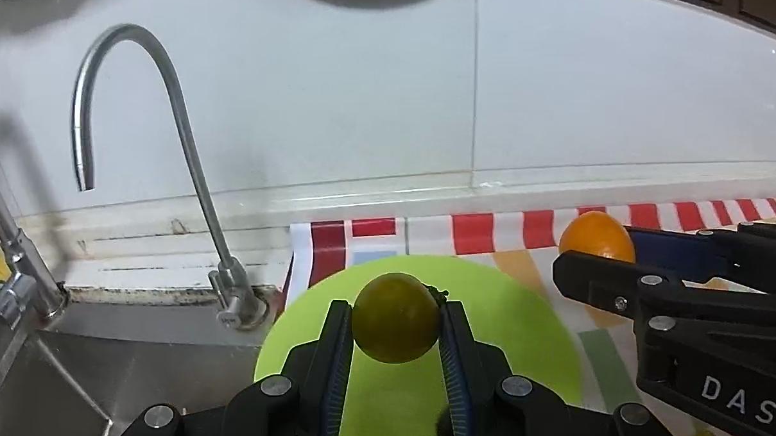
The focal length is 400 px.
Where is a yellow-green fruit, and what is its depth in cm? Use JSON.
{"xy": [395, 319], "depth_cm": 11.1}
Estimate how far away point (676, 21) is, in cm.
28.9
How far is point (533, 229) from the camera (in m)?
0.377
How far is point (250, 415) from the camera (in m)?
0.065
